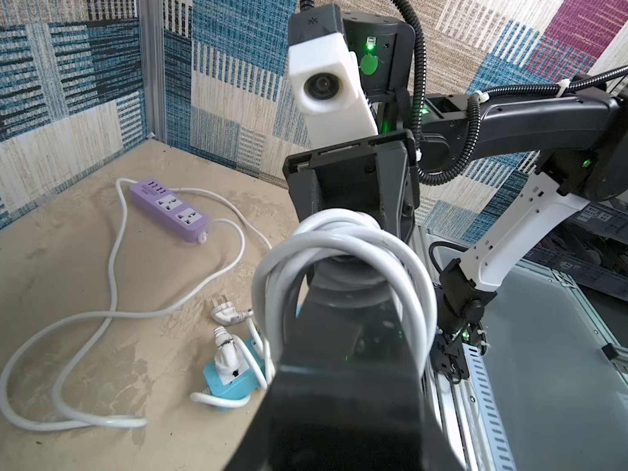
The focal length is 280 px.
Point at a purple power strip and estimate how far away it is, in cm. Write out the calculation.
Location: (174, 213)
Edge pixels: (133, 184), (201, 231)
Size in pixels = sqrt((201 - 133)^2 + (231 - 184)^2) = 83 px
Real size ≈ 16.2 cm
Distance = focal length * real size / size in pixels = 280 * 16.2 / 83 = 54.7 cm
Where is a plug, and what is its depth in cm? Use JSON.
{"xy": [226, 314], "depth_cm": 43.4}
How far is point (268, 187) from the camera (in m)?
0.724
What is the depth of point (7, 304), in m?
0.361
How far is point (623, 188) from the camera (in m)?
0.342
